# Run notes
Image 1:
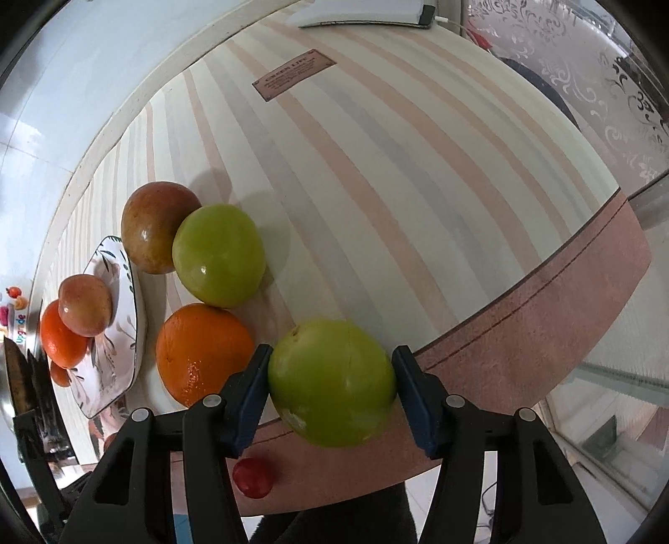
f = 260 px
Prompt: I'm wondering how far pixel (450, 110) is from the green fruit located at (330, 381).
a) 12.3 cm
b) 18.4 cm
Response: b

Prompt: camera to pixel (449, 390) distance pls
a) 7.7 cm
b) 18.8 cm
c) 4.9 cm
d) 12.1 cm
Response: d

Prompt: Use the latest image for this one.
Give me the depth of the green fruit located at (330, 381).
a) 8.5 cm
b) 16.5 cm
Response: a

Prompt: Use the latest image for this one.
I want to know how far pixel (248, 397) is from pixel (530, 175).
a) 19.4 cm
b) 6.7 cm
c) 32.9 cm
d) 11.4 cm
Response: a

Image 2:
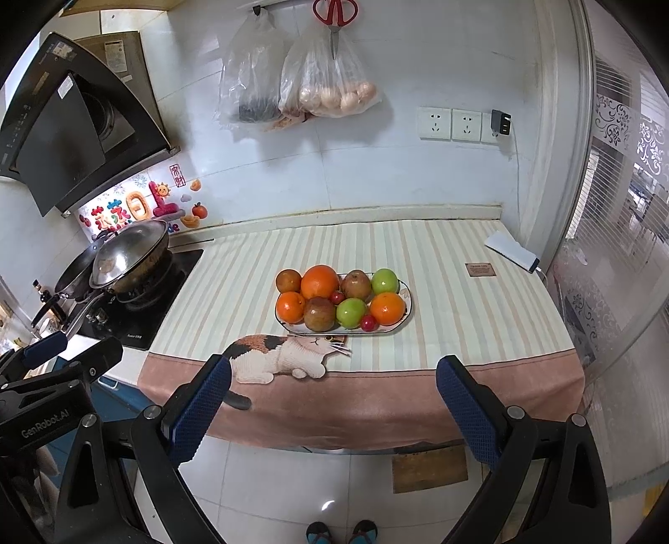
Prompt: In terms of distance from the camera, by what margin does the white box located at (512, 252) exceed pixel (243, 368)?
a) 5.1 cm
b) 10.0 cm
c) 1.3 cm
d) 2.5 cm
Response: b

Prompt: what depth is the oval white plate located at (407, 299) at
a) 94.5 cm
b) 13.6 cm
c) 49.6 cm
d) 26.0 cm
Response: c

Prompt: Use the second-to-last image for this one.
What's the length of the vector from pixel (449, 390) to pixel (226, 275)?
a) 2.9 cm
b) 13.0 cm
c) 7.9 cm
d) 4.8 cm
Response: b

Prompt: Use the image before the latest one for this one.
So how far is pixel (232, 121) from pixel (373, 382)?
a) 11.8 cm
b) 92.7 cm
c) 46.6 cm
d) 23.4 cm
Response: d

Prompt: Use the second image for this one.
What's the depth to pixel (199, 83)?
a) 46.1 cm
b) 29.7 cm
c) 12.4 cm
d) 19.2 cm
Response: a

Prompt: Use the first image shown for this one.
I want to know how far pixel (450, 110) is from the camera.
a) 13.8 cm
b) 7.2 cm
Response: a

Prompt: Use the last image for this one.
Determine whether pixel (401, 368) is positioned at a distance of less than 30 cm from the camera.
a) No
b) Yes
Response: a

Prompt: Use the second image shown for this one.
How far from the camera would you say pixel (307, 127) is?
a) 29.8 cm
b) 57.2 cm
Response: b

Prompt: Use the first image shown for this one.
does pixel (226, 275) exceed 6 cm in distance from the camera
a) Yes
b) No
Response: a

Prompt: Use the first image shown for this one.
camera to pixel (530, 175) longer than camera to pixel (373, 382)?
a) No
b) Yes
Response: b

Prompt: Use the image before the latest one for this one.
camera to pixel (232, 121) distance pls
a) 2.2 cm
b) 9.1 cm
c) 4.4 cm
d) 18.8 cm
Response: d

